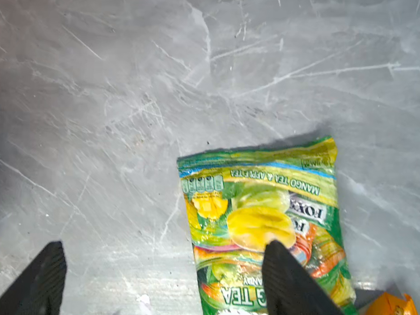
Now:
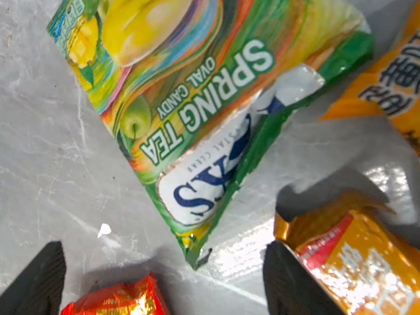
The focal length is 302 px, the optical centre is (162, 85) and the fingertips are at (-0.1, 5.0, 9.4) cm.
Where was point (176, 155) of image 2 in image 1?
[244, 309]
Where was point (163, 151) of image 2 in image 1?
[236, 300]
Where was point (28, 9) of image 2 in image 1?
[166, 137]
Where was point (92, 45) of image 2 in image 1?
[217, 213]
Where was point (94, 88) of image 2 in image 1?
[201, 231]
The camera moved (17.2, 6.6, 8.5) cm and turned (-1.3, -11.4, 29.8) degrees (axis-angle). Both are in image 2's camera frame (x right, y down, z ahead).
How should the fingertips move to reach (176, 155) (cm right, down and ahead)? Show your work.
Same point in image 1: (244, 309)
Lens distortion: small
Without the rotation = (244, 309) rotated by (1.3, 11.4, -29.8) degrees = (422, 231)
Parallax in x = 422 − 176 = 246 px
Pixels from centre = 422 − 162 = 260 px
Depth = (focal length × move right − pixels from centre × move ahead) / parallax = (302 × 17.2 − 260 × 8.5) / 246 = (5194.4 − 2210) / 246 = 2984.4 / 246 = 12.1 cm
Right of the camera = (x − centre x) × depth / focal length = (176 − 162) × 12.1 / 302 = 0.6 cm
Down from the camera = (y − centre y) × depth / focal length = (155 − 85) × 12.1 / 302 = 2.8 cm
Offset = (right, down, depth) − fingertips = (0.6, 2.8, 12.1) − (-0.1, 5.0, 9.4) = (0.7, -2.2, 2.7) cm
Between the fingers? no
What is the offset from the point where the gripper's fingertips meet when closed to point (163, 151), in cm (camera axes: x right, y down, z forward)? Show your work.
Same point in image 1: (236, 300)
Lens distortion: small
Without the rotation = (236, 300) rotated by (1.3, 11.4, -29.8) degrees = (408, 226)
Parallax in x = 408 − 163 = 245 px
Pixels from centre = 408 − 162 = 246 px
Depth = (focal length × move right − pixels from centre × move ahead) / parallax = (302 × 17.2 − 246 × 8.5) / 245 = (5194.4 − 2091) / 245 = 3103.4 / 245 = 12.7 cm
Right of the camera ≈ 0.0 cm
Down from the camera ≈ 2.6 cm
Offset = (right, down, depth) − fingertips = (0.0, 2.6, 12.7) − (-0.1, 5.0, 9.4) = (0.1, -2.4, 3.3) cm
Between the fingers? no
